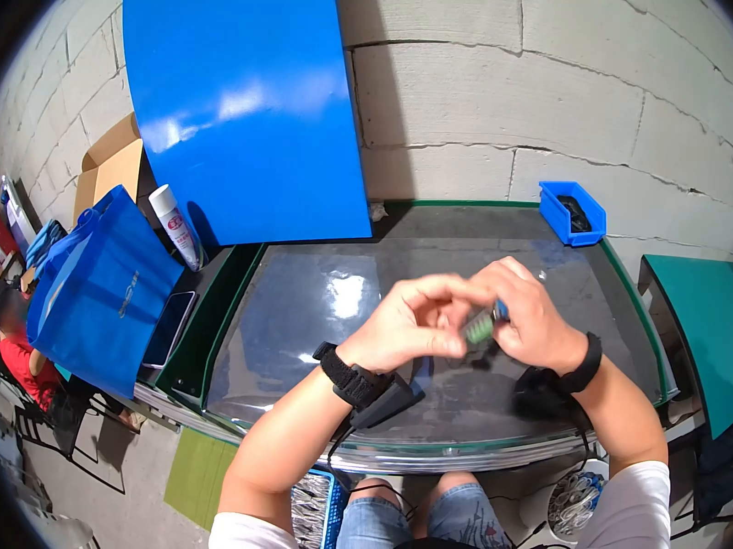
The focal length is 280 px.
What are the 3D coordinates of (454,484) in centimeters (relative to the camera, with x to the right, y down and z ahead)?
(20.0, 50.0, 50.5)

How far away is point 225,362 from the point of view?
369 millimetres

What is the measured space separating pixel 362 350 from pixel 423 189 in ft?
1.400

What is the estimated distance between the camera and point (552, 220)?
0.460 meters

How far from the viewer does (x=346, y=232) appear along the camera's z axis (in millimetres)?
493

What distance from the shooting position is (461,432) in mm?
260

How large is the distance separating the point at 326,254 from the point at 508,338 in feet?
1.164

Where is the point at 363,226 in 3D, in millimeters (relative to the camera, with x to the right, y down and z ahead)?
(-6, -83, 479)

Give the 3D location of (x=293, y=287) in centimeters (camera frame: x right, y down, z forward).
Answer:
(-12.1, 2.1, 45.5)

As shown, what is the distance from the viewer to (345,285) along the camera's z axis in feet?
1.449

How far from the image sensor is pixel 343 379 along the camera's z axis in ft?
0.767

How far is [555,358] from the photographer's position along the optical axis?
0.683ft

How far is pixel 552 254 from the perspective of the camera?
426 mm

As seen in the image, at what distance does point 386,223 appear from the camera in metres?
0.547

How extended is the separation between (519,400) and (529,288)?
13.6 cm
